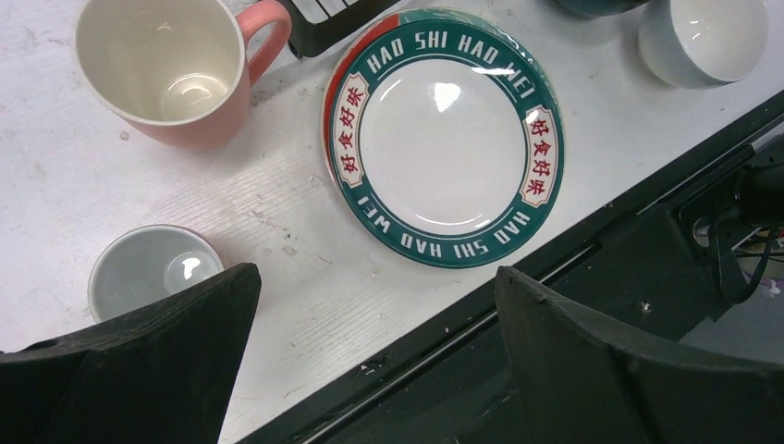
- Sideways bump of the pink mug with the gripper: leading edge is right or left, camera view?
- left
- From the camera's view, which way would the pink mug have to be slid to move it away from the gripper, right or left?
- left
- When the small white bowl at column 159, row 259 is dragged toward the photo's centre, which side of it trails, right or left?
- left
